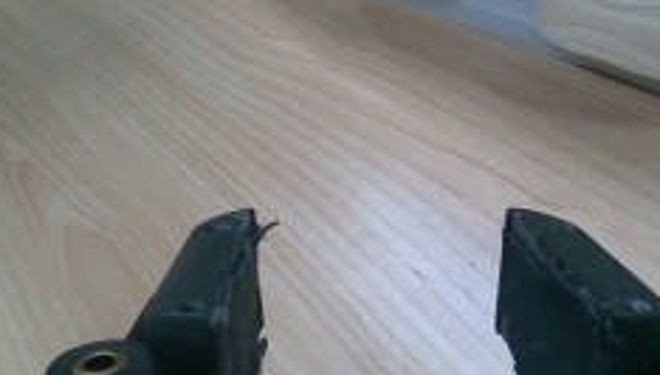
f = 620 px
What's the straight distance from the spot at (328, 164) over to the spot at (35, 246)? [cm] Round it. Between the spot at (328, 164) and the spot at (35, 246), the distance is 13 centimeters.
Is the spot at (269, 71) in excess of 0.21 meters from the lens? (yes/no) Yes.
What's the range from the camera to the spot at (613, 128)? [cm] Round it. The depth of the spot at (613, 128) is 21 centimeters.
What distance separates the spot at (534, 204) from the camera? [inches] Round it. Relative to the camera, the spot at (534, 204) sits at a depth of 8 inches.
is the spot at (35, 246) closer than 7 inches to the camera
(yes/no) No.
